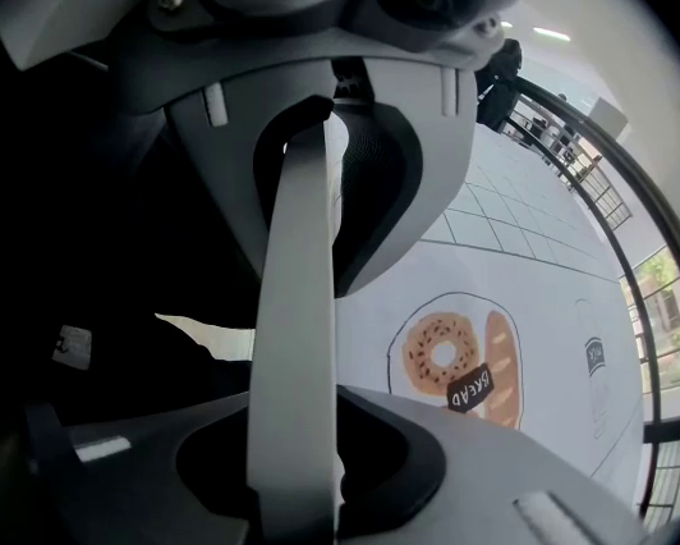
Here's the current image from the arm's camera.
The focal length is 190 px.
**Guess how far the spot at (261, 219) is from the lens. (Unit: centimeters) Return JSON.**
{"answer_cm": 7}

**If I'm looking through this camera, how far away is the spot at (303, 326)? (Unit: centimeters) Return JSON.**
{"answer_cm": 5}

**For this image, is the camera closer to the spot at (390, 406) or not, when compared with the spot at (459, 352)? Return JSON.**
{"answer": true}

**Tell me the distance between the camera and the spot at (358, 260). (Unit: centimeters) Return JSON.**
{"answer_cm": 9}

